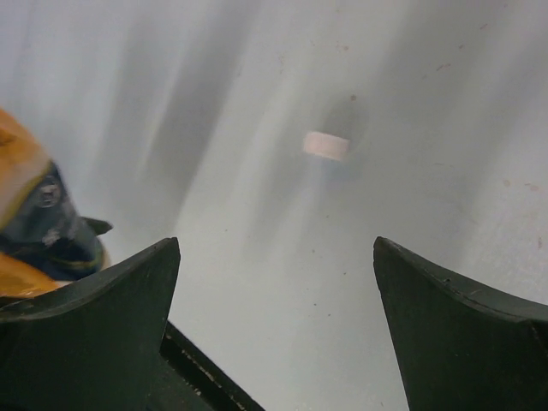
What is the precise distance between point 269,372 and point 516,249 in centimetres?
19.8

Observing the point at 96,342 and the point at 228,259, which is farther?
the point at 228,259

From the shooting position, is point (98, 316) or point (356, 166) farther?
point (356, 166)

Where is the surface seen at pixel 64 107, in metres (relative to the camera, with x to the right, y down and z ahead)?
(-0.260, -0.122, 0.403)

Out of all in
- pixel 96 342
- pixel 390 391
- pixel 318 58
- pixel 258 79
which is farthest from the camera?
pixel 258 79

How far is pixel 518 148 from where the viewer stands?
0.194 metres

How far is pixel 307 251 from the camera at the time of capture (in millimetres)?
256

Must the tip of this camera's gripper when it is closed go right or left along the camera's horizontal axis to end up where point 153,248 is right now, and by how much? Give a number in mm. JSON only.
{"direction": "left", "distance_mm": 47}

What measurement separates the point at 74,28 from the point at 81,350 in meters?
0.450

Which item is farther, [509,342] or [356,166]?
[356,166]

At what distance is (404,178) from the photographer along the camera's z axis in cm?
22.4

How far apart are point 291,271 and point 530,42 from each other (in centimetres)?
21.1

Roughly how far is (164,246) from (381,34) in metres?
0.204

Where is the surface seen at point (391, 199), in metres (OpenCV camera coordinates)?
(0.077, -0.005, 0.227)

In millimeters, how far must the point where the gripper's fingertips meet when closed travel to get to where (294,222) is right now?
113

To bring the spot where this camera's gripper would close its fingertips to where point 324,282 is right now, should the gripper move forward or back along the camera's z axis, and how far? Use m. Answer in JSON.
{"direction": "forward", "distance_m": 0.100}

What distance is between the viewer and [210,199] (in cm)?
30.0

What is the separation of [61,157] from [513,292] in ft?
1.541

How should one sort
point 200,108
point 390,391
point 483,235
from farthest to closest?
point 200,108 → point 390,391 → point 483,235

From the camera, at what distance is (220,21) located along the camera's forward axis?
296mm

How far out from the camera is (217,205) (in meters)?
0.296

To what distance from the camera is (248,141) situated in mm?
281

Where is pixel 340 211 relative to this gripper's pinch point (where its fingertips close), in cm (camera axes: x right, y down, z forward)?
(4.7, -1.4, 9.5)

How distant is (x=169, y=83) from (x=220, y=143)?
0.294ft

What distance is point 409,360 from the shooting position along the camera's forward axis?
0.108 metres

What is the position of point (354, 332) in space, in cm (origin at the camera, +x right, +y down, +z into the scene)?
(5.4, 8.9, 23.9)

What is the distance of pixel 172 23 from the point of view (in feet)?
1.059
